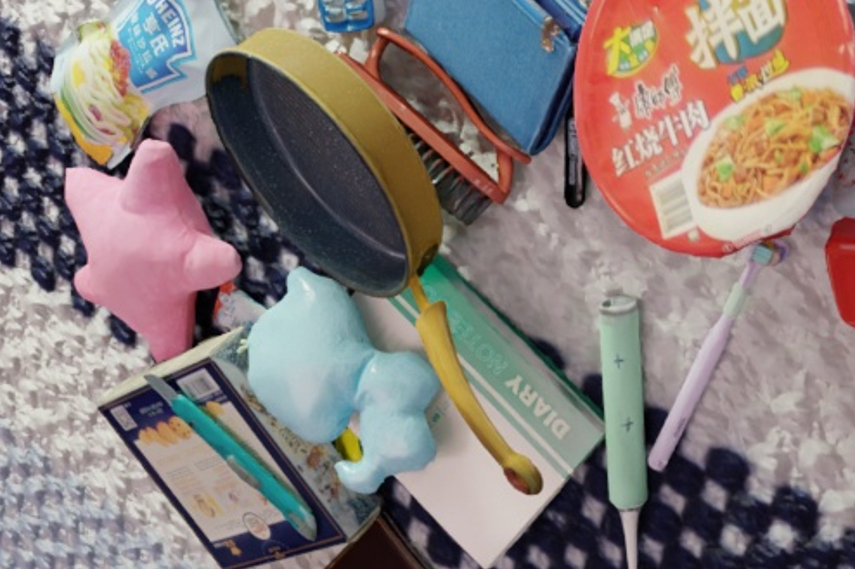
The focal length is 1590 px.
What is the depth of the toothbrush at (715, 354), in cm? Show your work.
Edge pixels: (775, 239), (648, 465)
Physical size parallel to the image plane ≈ 16.5 cm
Size in pixels = √((775 - 648)² + (465 - 239)²) = 259 px
Depth = focal length × physical size / size in pixels = 1590 × 16.5 / 259 = 101.3 cm
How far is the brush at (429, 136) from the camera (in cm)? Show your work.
Edge pixels: (376, 26), (498, 204)
Physical size parallel to the image plane ≈ 14.3 cm
Size in pixels = √((498 - 376)² + (204 - 26)²) = 216 px
Depth = focal length × physical size / size in pixels = 1590 × 14.3 / 216 = 105.3 cm
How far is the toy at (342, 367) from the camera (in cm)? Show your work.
Edge pixels: (268, 308), (429, 464)
Physical size parallel to the image plane ≈ 16.0 cm
Size in pixels = √((429 - 268)² + (464 - 308)²) = 224 px
Depth = focal length × physical size / size in pixels = 1590 × 16.0 / 224 = 113.6 cm
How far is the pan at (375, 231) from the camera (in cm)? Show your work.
Edge pixels: (221, 52), (540, 493)
Physical size parallel to the image plane ≈ 35.9 cm
Size in pixels = √((540 - 221)² + (493 - 52)²) = 544 px
Depth = focal length × physical size / size in pixels = 1590 × 35.9 / 544 = 104.9 cm
